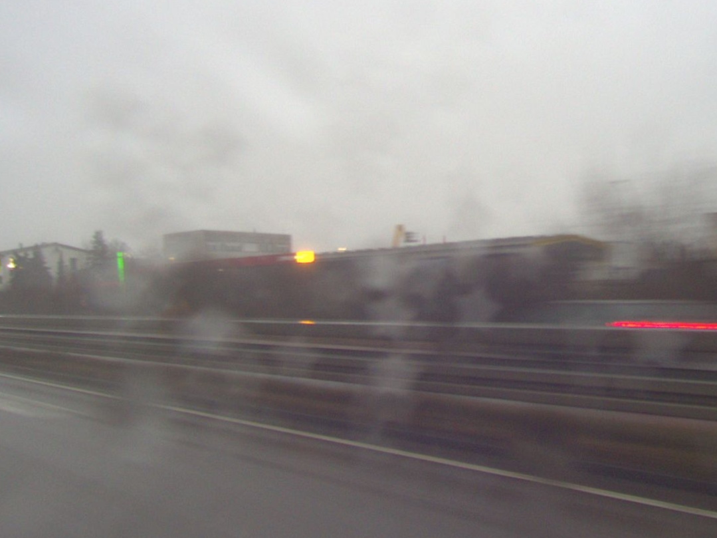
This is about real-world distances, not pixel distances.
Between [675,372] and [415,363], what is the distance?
2.78 meters

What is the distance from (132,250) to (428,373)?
152 feet

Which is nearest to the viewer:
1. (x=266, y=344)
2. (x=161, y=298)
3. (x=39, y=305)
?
(x=266, y=344)

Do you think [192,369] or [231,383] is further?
[192,369]

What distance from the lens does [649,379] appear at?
550cm

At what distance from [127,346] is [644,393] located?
392 inches

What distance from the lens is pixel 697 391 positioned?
5168mm

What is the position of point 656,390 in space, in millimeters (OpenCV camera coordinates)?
(2564, 1013, 5437)

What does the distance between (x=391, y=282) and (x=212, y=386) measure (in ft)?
64.3

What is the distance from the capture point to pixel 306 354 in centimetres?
891

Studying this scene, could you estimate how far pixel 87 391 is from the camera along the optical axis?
11.8 m

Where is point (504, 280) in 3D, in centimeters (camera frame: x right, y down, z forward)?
(551, 41, 2448)

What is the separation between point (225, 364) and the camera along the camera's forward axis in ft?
33.8

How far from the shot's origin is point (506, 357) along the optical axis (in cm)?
741

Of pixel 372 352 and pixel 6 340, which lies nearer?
pixel 372 352

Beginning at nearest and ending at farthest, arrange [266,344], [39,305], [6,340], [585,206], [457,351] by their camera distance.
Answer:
1. [457,351]
2. [266,344]
3. [6,340]
4. [585,206]
5. [39,305]

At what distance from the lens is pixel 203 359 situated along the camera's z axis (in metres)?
10.7

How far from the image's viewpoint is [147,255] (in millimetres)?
50864

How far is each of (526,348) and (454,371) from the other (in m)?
0.81

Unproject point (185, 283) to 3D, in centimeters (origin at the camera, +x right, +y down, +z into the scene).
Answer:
(-1032, 90, 4131)

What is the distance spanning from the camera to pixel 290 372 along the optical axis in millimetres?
9071

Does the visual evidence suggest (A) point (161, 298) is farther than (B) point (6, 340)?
Yes

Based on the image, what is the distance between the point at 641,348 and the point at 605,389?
19.6 inches
